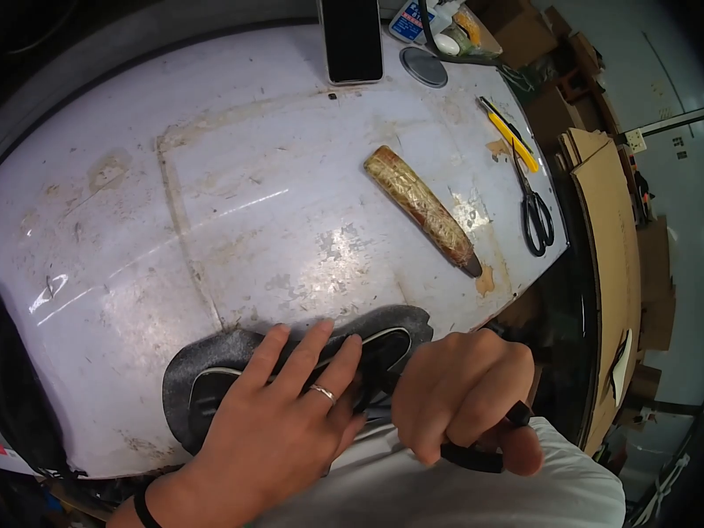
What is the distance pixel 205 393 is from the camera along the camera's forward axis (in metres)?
0.189

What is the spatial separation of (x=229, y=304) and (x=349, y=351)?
0.113 metres

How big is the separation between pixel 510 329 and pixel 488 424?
115.8 cm

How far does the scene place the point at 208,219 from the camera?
21.8 centimetres

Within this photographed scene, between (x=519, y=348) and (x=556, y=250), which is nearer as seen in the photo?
(x=519, y=348)

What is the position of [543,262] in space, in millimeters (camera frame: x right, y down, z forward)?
(330, -1, 381)

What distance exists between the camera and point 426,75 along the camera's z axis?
1.031 ft

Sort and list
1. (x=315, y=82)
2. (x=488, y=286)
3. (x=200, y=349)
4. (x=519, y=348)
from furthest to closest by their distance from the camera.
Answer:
(x=488, y=286) → (x=315, y=82) → (x=200, y=349) → (x=519, y=348)

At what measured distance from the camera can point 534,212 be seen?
369 millimetres

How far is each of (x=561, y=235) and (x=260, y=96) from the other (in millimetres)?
555

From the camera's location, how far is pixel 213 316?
217 mm

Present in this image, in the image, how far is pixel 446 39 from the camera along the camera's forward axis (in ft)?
1.078

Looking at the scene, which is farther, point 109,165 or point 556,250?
point 556,250

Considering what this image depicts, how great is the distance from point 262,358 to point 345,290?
0.352ft

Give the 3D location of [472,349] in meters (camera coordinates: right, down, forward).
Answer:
(0.074, 0.052, 0.148)

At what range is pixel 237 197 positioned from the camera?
22.8cm

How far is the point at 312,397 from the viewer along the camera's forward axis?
0.544 ft

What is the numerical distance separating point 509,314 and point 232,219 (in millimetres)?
1107

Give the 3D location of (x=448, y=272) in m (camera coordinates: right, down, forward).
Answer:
(0.111, 0.010, 0.299)

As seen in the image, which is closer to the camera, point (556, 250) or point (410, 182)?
point (410, 182)

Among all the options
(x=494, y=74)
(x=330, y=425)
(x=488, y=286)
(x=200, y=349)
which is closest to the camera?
(x=330, y=425)

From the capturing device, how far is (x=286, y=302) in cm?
23.9

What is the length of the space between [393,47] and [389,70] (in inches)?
2.37
